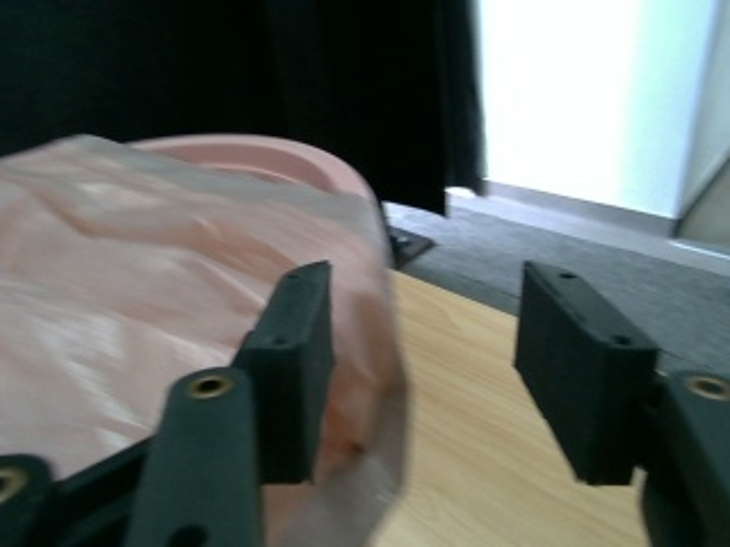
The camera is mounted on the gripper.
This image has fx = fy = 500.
The distance from the camera to the point at 240,60 is 1.36 m.
The camera is separated from the point at 571,147 by 1.66 m.
Between the point at 550,128 and the point at 297,327, the greater distance from the camera belongs to the point at 550,128.
